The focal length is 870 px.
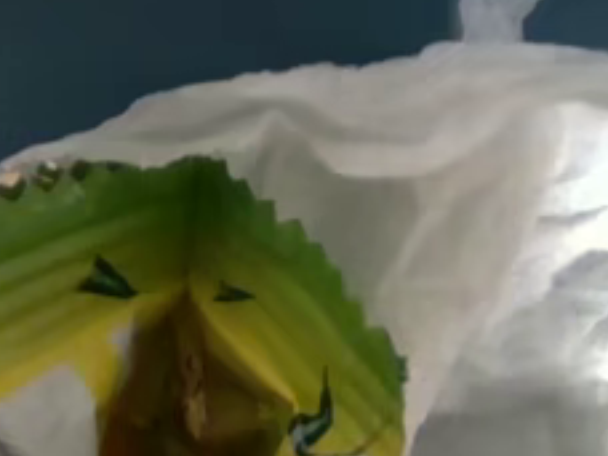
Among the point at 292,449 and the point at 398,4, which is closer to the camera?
the point at 292,449

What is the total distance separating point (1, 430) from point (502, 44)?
0.069 meters

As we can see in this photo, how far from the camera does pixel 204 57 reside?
0.321 feet

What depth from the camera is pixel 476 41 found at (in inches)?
4.03

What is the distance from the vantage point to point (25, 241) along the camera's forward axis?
7.0 cm

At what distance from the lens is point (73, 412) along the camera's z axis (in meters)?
0.074

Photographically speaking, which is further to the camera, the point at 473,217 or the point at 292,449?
the point at 473,217

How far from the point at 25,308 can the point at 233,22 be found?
0.043 meters

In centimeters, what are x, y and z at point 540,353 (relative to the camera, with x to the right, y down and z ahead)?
(2.8, 1.6, 11.1)

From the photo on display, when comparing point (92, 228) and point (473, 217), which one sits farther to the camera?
point (473, 217)

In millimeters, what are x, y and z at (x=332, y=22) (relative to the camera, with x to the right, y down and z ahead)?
(3, -23, 99)

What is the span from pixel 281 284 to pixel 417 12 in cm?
3.9

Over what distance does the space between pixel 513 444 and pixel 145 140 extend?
6.0 cm

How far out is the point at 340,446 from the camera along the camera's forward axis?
0.236 feet

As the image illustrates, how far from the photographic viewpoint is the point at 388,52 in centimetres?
10.1

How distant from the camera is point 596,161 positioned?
103mm

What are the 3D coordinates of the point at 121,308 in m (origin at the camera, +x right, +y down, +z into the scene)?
(-0.017, 0.007, 0.078)

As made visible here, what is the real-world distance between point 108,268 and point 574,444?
69 millimetres

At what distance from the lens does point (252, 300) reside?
7.9 centimetres

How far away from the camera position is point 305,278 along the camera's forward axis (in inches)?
3.05

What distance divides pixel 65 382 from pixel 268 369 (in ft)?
0.059
